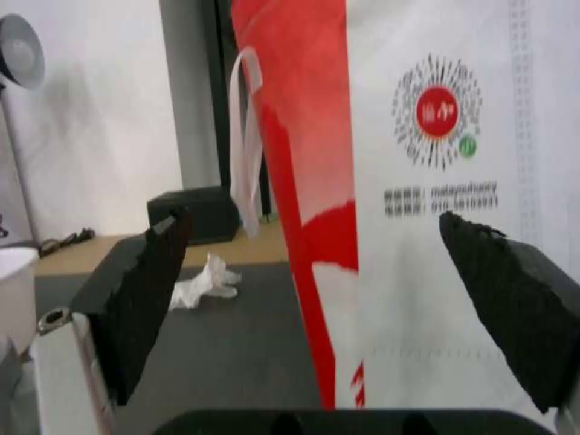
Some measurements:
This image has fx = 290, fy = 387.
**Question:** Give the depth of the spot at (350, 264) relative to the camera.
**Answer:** The depth is 0.176 m.

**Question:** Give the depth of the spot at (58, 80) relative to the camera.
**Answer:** The depth is 0.860 m.

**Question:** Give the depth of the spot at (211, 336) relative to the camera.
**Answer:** The depth is 0.426 m.

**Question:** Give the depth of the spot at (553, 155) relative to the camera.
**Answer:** The depth is 0.145 m.

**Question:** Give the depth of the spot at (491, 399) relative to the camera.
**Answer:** The depth is 0.158 m.

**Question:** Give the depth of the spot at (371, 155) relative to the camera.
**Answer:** The depth is 0.164 m.

